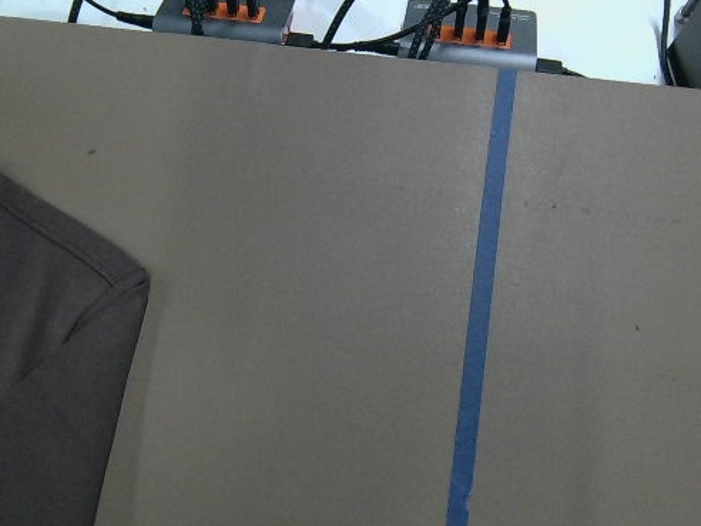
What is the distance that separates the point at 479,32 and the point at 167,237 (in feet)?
0.850

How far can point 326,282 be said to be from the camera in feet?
1.091

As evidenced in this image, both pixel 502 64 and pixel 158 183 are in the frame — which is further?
pixel 502 64

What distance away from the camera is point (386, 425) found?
309mm

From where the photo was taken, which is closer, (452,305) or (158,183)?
(452,305)

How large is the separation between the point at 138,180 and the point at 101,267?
0.052m

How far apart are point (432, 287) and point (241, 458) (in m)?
0.124

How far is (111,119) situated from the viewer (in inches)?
14.39

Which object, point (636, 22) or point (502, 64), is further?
point (636, 22)

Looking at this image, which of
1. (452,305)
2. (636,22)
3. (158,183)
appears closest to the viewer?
(452,305)

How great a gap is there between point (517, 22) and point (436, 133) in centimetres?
16.4

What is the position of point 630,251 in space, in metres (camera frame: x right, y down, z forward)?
(0.141, -0.006, 0.334)

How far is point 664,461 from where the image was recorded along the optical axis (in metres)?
0.301

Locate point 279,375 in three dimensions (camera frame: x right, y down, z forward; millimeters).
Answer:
(-34, 55, 318)

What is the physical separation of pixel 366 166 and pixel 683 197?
0.539 feet

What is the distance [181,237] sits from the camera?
34.3 cm

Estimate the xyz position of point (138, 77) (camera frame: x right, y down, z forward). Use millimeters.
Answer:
(-120, -105, 373)

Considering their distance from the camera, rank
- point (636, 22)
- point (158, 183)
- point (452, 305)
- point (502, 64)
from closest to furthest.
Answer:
point (452, 305)
point (158, 183)
point (502, 64)
point (636, 22)

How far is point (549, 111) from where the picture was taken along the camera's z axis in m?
0.360

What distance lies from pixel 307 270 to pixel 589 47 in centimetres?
29.7

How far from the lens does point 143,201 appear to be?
350mm

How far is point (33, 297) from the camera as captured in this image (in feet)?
1.089

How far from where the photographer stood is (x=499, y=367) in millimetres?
317
